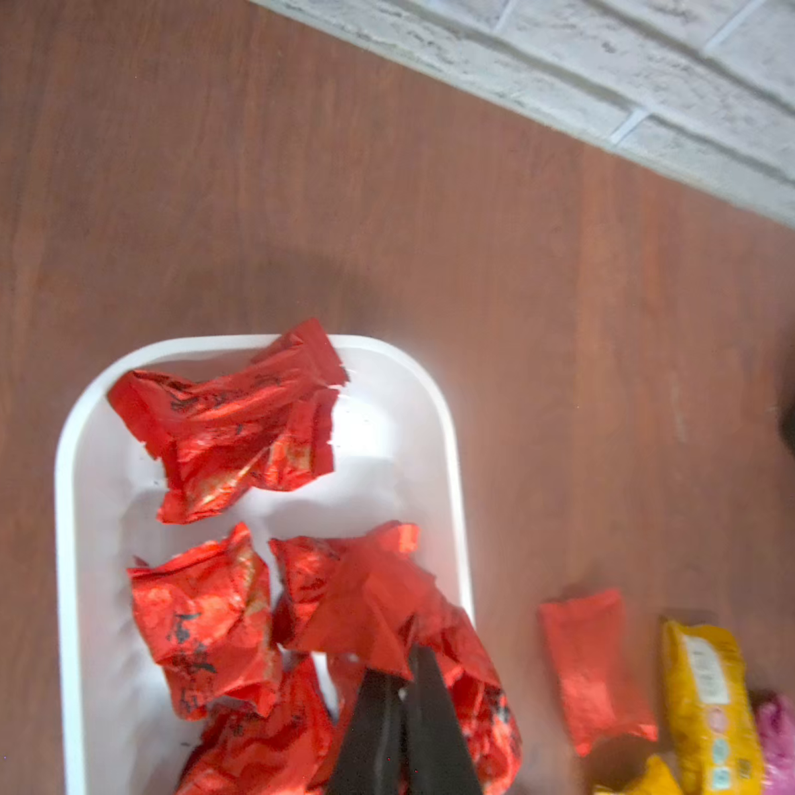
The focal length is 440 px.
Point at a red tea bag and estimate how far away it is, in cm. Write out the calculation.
Position in the image: (199, 600)
Edge pixels: (184, 553), (245, 700)
Apparent size = sqrt((245 - 184)^2 + (700 - 553)^2) = 159 px
True size ≈ 7.0 cm
Distance from the camera = focal length * true size / apparent size = 440 * 7.0 / 159 = 19.4 cm
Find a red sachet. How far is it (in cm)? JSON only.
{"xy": [583, 625], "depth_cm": 29.0}
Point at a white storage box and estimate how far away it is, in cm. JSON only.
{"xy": [394, 478], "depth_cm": 27.3}
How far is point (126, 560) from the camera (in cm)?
21.3
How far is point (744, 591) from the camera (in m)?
0.353
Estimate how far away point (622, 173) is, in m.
0.362
